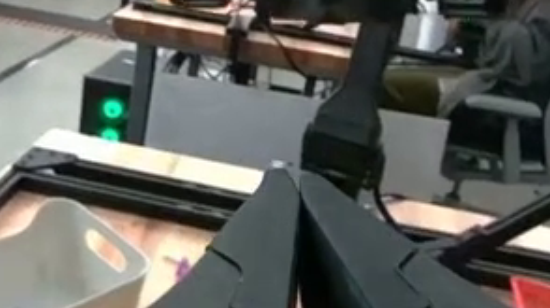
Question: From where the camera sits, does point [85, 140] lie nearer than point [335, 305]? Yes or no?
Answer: No.

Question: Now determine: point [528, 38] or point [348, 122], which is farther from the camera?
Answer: Point [528, 38].

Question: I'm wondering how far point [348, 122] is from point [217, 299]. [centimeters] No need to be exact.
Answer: Around 60 centimeters.

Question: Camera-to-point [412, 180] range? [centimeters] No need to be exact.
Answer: Around 174 centimeters.

